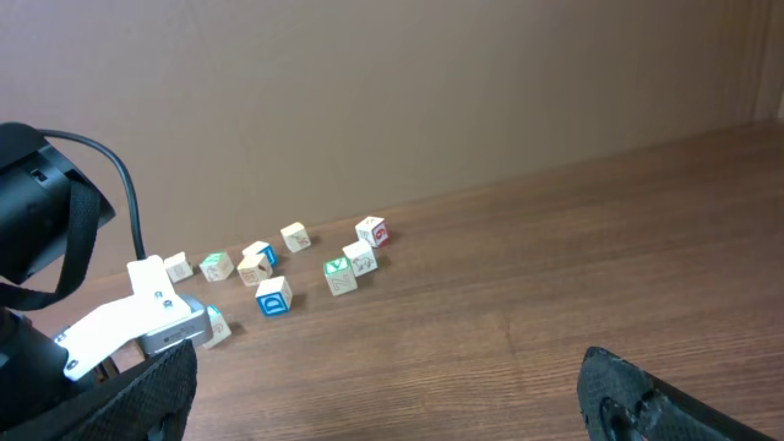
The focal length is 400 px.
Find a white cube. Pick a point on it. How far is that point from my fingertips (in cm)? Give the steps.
Where the fingertips would meet: pixel (387, 365), depth ~ 9.5 cm
White cube: pixel (358, 251), depth ~ 47.7 cm
Forward = object depth - fingertip depth = 47.7 - 9.5 = 38.2 cm
Right of the fingertips ~ -3.5 cm
Down from the fingertips ~ 0.4 cm
Distance = sqrt(forward**2 + right**2 + down**2) = sqrt(38.2**2 + (-3.5)**2 + 0.4**2) = 38.4 cm
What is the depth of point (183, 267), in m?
0.594
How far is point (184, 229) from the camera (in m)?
0.660
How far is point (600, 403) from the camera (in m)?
0.085
